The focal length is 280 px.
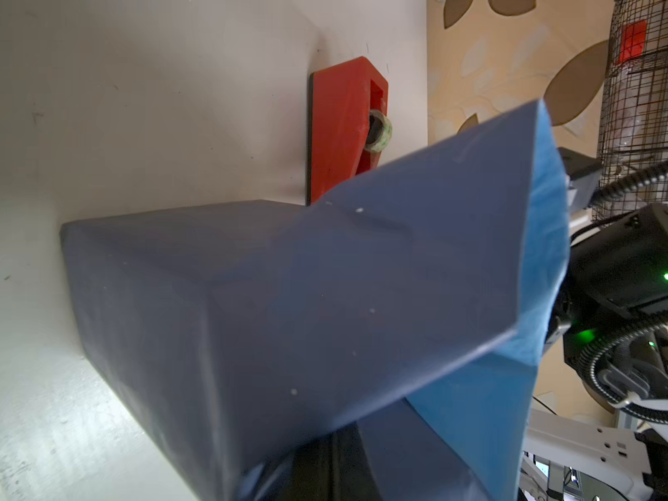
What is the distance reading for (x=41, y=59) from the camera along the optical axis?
13.1 centimetres

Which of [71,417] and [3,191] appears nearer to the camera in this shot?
[3,191]

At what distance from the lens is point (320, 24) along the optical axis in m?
0.304

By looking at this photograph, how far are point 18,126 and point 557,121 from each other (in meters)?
0.792

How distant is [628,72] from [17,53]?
0.724 meters

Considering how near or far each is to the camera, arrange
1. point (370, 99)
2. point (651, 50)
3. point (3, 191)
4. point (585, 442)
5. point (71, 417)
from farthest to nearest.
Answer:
1. point (651, 50)
2. point (585, 442)
3. point (370, 99)
4. point (71, 417)
5. point (3, 191)

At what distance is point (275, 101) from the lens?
0.842ft

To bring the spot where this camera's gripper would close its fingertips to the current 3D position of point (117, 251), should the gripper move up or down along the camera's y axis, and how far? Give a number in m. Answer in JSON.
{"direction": "up", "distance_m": 0.050}

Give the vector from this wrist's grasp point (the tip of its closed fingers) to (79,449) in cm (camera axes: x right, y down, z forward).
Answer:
(-14.0, 5.3, 5.7)

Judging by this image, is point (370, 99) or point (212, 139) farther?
point (370, 99)

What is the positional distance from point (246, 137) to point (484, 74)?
635 millimetres

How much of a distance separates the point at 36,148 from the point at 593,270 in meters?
0.353

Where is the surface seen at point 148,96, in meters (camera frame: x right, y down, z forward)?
(-0.114, -0.088, 0.169)

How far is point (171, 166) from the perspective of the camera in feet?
0.600

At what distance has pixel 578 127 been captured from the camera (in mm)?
573

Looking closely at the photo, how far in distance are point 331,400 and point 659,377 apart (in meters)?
0.324

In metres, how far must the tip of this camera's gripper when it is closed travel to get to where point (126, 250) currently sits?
0.098

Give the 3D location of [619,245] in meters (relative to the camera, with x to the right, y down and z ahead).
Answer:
(0.202, -0.003, 0.200)

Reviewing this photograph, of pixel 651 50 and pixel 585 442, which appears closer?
pixel 585 442

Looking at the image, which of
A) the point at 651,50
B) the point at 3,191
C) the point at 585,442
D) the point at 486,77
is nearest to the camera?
the point at 3,191

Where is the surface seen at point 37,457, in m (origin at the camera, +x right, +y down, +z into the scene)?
(-0.149, 0.097, 0.138)

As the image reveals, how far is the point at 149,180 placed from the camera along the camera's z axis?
0.172 meters

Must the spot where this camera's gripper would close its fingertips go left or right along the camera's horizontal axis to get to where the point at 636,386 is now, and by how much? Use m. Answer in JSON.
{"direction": "right", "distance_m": 0.256}

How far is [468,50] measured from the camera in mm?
629

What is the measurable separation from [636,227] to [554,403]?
0.702 meters

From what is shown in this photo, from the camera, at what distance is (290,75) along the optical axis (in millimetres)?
270

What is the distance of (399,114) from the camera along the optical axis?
51.2 cm
